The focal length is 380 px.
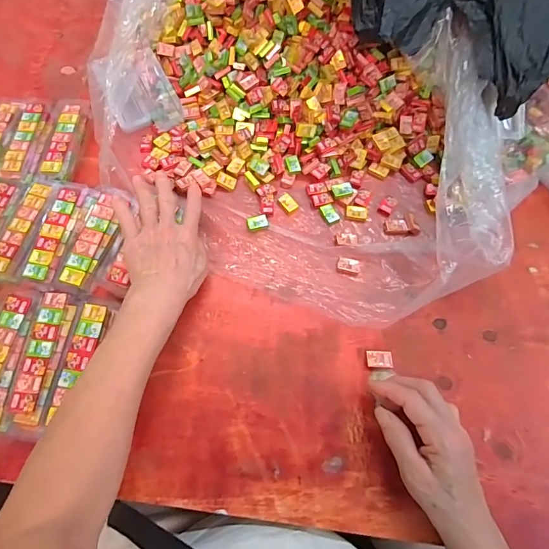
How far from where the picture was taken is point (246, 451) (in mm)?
397

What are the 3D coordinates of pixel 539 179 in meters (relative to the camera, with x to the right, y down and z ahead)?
(0.325, -0.123, 0.509)

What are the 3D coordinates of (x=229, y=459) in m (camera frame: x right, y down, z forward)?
(-0.047, 0.179, 0.393)

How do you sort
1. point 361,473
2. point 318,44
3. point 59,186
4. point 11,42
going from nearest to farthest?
point 361,473
point 59,186
point 318,44
point 11,42

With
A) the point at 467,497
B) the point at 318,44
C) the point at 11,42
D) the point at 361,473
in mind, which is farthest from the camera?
the point at 11,42

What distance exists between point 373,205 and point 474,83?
0.17 metres

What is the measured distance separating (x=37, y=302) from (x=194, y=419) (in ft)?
0.69

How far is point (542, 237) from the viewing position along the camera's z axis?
51.2cm

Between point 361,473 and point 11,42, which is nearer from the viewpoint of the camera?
point 361,473

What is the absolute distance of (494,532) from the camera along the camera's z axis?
356 millimetres

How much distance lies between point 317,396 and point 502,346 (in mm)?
210

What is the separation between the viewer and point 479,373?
0.44 meters

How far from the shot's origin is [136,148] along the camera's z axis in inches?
20.33

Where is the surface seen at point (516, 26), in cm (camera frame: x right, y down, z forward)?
(27.5, -28.6, 44.6)

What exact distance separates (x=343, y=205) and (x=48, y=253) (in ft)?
1.20

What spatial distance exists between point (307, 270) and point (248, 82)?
281mm

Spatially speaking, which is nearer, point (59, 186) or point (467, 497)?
point (467, 497)

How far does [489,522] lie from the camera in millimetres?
357

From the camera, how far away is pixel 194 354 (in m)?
0.42

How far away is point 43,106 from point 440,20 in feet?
1.78

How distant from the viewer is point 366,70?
516mm

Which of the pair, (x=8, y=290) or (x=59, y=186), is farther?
(x=59, y=186)

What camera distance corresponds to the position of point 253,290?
454 millimetres
